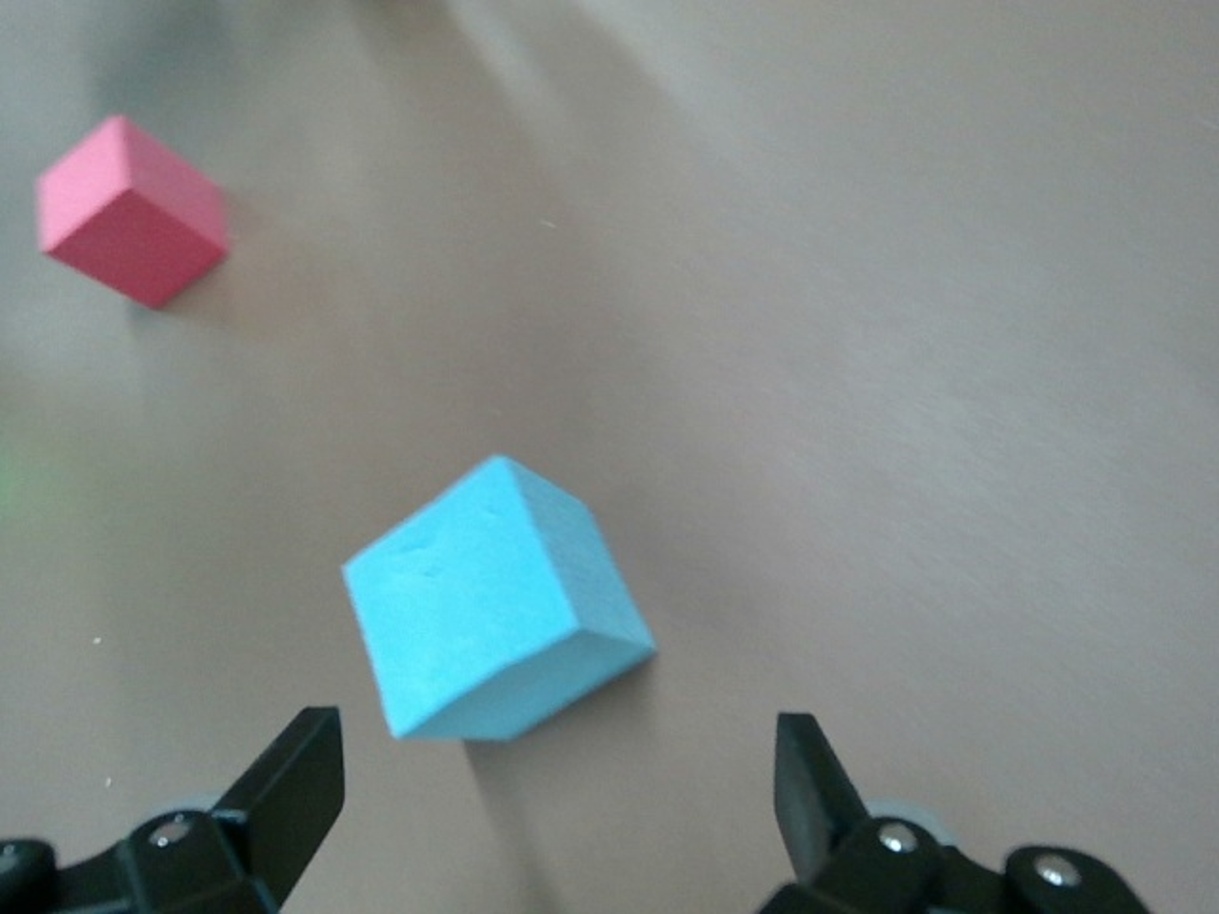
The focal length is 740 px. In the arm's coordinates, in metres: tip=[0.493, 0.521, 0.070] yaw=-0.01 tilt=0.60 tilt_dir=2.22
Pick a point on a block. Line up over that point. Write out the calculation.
Block: at (498, 614)
Where the gripper would land: (675, 725)
Error right in the picture ~ -0.030 m
Error up in the picture ~ 0.030 m
Picture right, in the arm's axes = (cos(yaw), sin(yaw)) = (cos(-0.01), sin(-0.01)) = (1.000, -0.010)
Picture up, in the arm's axes = (-sin(yaw), cos(yaw)) = (0.010, 1.000)
Move = error right * picture right + error up * picture up = -0.030 * (1.000, -0.010) + 0.030 * (0.010, 1.000) = (-0.030, 0.030) m
Goal = tip + move = (0.493, 0.521) + (-0.030, 0.030) = (0.463, 0.551) m
Length of the move = sqrt((-0.030)**2 + 0.030**2) = 0.042 m
Lined up before the move (within 0.02 m)? 0.042 >= 0.02, so no
